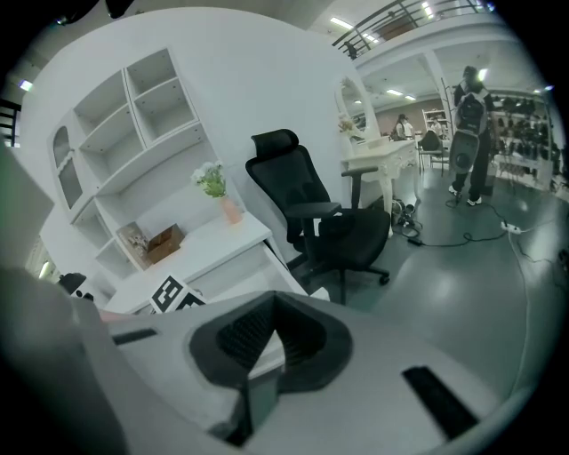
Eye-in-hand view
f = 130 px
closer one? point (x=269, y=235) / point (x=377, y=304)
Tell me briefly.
Point (x=269, y=235), it seems.
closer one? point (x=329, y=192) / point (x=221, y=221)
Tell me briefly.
Point (x=221, y=221), it seems.
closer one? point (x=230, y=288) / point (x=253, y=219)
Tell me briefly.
Point (x=230, y=288), it seems.
